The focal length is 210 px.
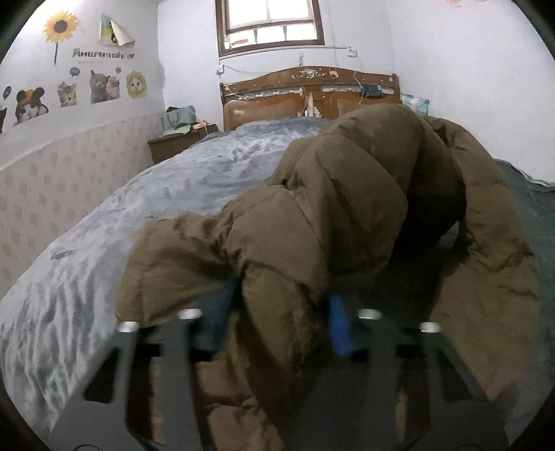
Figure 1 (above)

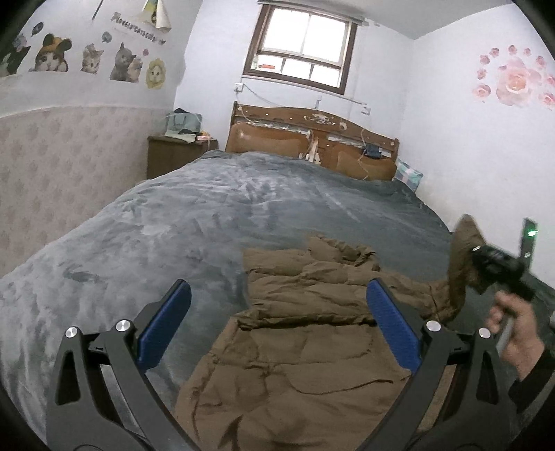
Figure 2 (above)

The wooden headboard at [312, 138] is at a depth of 196.2 cm.
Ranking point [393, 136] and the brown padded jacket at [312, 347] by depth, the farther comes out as point [393, 136].
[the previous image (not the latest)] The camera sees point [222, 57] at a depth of 170.4 cm.
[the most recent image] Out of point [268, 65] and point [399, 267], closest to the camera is point [399, 267].
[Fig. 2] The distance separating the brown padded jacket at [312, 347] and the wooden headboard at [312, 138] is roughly 198.1 cm.
